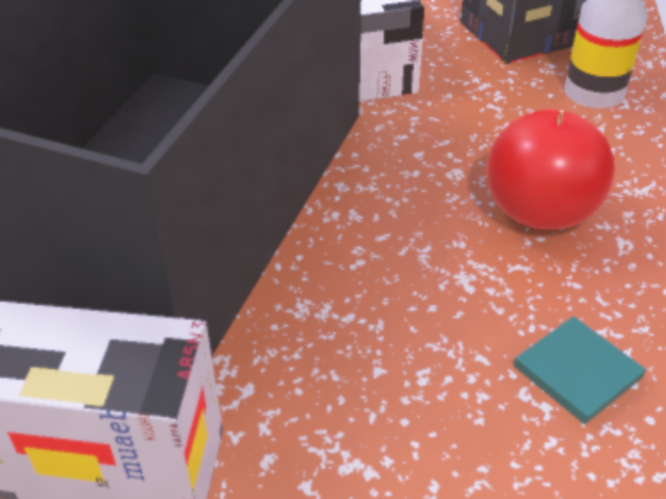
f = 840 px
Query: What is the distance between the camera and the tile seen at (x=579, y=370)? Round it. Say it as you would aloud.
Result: Fifty-one centimetres
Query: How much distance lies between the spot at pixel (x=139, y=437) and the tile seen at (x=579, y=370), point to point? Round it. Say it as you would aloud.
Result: Twenty-six centimetres
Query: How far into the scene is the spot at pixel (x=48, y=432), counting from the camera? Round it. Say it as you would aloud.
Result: Forty centimetres
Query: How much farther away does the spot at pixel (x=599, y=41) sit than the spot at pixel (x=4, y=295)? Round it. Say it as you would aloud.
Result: Sixteen centimetres
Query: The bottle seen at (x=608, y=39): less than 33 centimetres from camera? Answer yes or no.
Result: No
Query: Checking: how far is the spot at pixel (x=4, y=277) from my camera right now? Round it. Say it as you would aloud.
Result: Fifty centimetres
